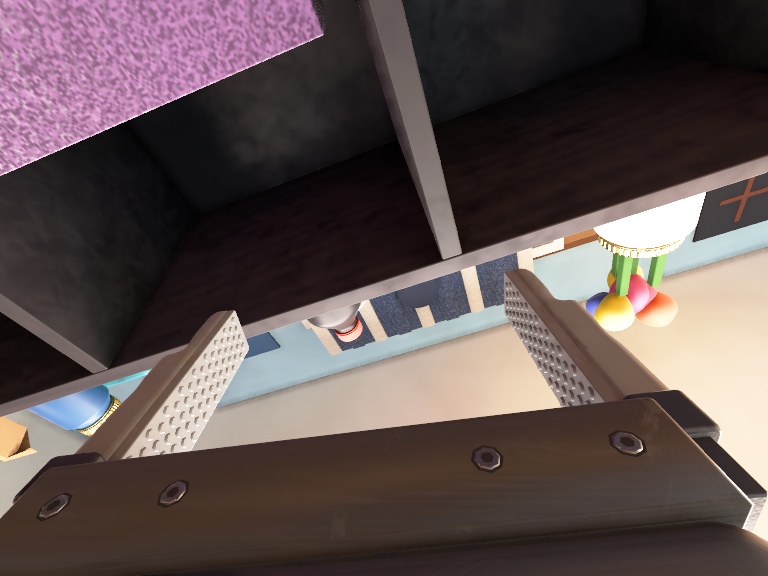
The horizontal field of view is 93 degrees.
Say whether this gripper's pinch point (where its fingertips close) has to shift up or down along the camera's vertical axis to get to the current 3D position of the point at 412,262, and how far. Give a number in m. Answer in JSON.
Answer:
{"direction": "up", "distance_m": 0.038}

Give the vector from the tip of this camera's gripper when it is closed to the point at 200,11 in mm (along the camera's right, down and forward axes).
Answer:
(-137, -225, 131)

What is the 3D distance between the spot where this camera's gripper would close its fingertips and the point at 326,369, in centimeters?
176.0

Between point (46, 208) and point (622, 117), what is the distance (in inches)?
28.77

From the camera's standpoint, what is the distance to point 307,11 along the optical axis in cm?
28.9

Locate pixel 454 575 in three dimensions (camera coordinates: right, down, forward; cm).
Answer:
(0.8, 3.3, 4.2)

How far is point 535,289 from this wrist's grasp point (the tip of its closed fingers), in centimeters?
6.5

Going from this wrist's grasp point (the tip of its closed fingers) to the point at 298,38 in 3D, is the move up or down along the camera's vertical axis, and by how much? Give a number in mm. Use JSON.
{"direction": "up", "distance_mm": 216}

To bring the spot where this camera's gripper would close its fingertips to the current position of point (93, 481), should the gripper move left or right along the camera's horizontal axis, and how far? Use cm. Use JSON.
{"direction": "left", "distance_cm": 4.5}

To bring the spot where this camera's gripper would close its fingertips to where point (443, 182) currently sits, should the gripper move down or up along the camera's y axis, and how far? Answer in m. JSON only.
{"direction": "up", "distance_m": 0.106}

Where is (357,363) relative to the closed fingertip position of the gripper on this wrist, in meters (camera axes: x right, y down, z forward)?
(-0.128, 0.372, 1.682)

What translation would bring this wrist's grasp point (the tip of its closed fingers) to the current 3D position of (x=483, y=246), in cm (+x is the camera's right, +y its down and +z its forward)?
(11.1, -5.4, 23.1)

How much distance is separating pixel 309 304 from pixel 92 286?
11.51 inches

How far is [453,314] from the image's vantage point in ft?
4.902

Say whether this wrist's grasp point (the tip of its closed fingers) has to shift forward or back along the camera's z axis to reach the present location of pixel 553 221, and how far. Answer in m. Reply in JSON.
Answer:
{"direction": "forward", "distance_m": 0.223}

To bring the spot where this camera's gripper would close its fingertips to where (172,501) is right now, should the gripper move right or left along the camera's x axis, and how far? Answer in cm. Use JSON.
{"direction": "left", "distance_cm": 2.8}

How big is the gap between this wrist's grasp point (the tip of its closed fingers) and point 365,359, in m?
1.706

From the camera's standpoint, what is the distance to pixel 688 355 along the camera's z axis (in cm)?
136.9

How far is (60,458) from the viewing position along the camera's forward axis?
0.083m

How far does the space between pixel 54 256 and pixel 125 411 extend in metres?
0.461
